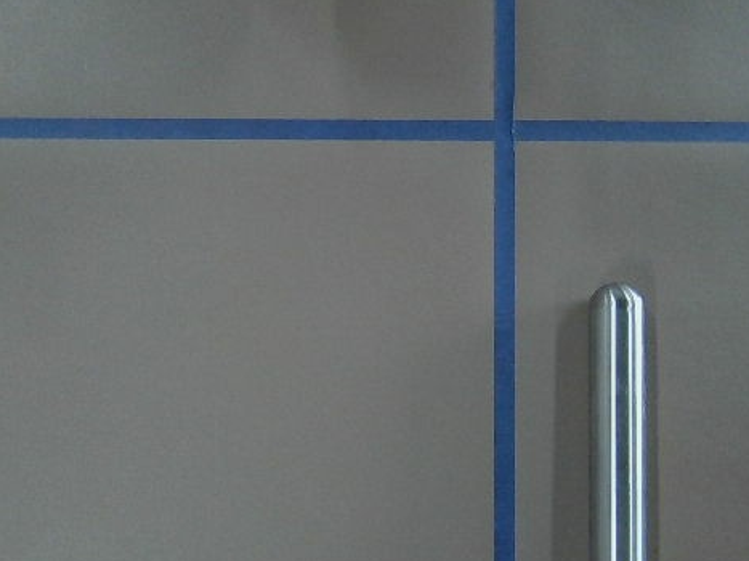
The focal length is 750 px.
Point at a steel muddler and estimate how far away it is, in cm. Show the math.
Location: (618, 481)
Edge pixels: (591, 491), (648, 491)
Apparent size = 648 - 591 = 57 px
Actual size ~ 2.6 cm
Depth = focal length * actual size / apparent size = 750 * 2.6 / 57 = 34.2 cm
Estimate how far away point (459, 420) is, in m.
0.354
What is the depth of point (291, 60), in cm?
35.6
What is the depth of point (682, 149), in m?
0.357
